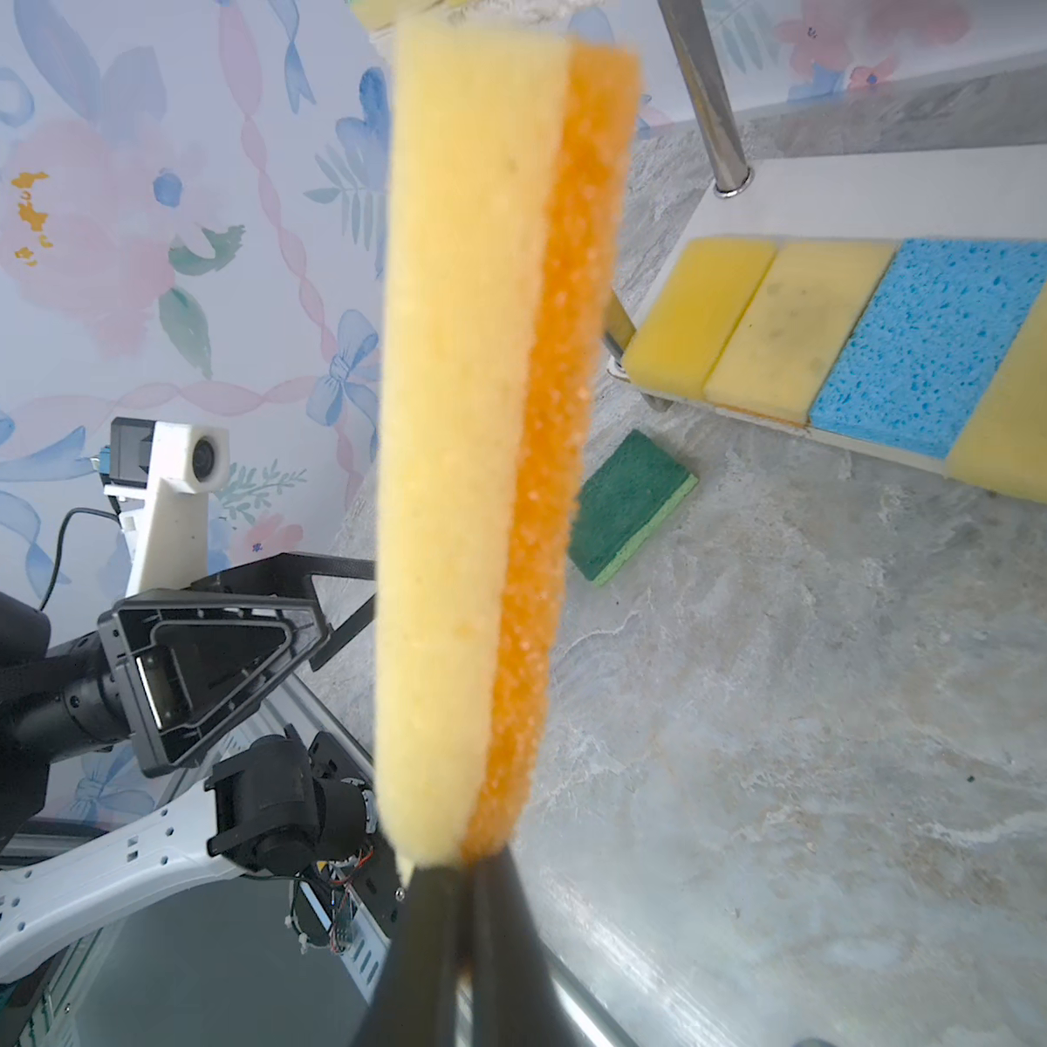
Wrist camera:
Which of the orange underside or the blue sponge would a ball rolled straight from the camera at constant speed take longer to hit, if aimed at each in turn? the blue sponge
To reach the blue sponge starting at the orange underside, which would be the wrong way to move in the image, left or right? left
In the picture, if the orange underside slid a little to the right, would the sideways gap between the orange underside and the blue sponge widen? no
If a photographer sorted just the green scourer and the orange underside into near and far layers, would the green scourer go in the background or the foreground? the background
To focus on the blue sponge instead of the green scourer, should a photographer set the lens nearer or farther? nearer
